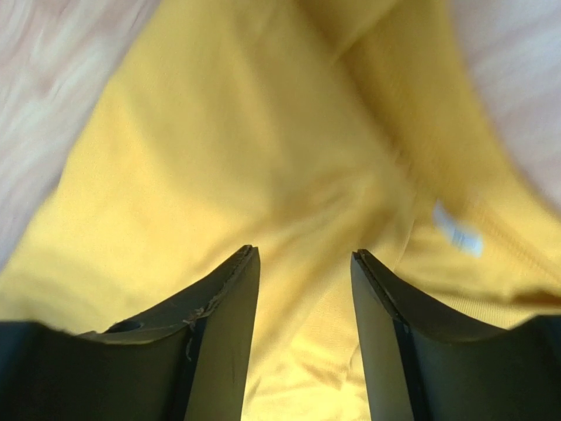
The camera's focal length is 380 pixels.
(1) What's the 3D distance the spot at pixel (472,248) to the spot at pixel (528,189)? In centimetres, please.
Solution: 3.5 centimeters
(2) In this photo, does the spot at pixel (483,138) lie less than 9 centimeters from the point the shot was taken from?
Solution: nope
(3) Going by depth from the camera, is the spot at pixel (488,88) the nearer one relative to the spot at pixel (472,248)?
Solution: yep
(4) what depth is the spot at pixel (528,189) at
In centimetres, please.
Solution: 12.0 centimeters
(5) Is the spot at pixel (19,241) more in the foreground than the spot at pixel (318,279)?
Solution: nope
(6) What's the range from the camera to the spot at pixel (538,188)? In centimetres, please.
Solution: 11.9 centimeters
